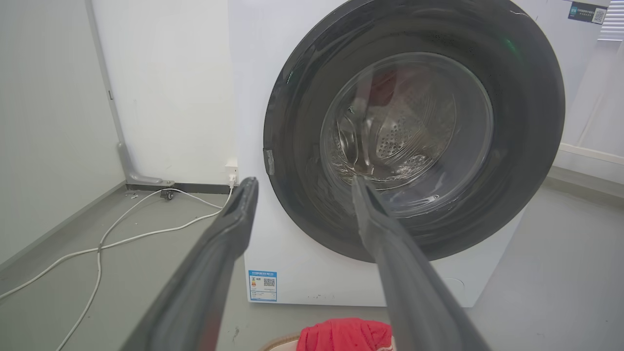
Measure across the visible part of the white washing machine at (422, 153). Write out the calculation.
Real span ~ 54.0 cm
Endpoints: (238, 153), (555, 153)
Apparent span = 555 - 238 = 317 px
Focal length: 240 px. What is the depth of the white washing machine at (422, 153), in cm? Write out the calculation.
Depth = focal length * real span / apparent span = 240 * 54.0 / 317 = 40.9 cm
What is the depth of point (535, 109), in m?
0.357
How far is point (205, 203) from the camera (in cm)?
112.9
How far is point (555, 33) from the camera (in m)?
0.363
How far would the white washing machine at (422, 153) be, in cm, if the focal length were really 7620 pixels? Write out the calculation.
Depth = focal length * real span / apparent span = 7620 * 54.0 / 317 = 1298.0 cm
